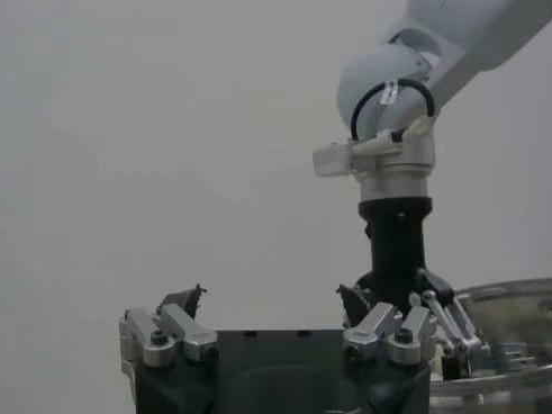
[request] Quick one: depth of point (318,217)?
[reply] Estimated at 68.3 cm.
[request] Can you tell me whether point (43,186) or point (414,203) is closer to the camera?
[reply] Point (414,203) is closer to the camera.
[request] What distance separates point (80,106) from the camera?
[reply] I'd estimate 61.8 cm.
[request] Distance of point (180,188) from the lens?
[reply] Estimated at 64.3 cm.
